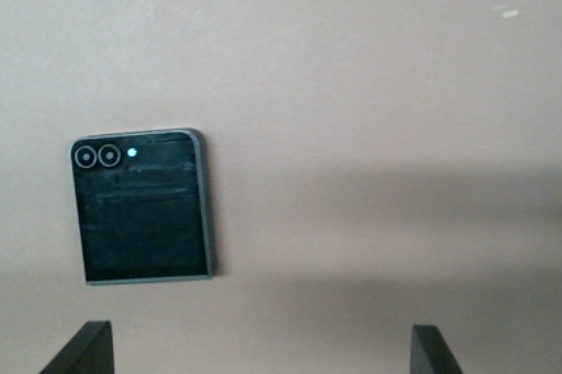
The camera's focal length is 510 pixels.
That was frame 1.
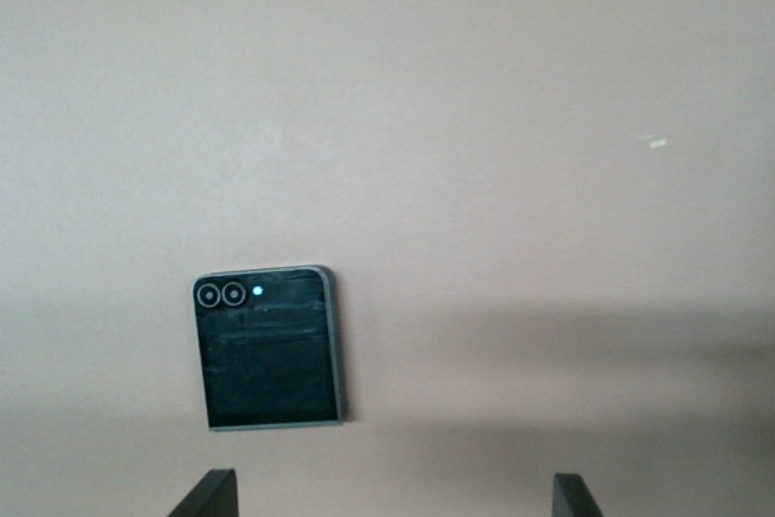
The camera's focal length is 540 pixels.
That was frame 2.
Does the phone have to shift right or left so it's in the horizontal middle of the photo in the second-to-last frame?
Right
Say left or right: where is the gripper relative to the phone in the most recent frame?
Right
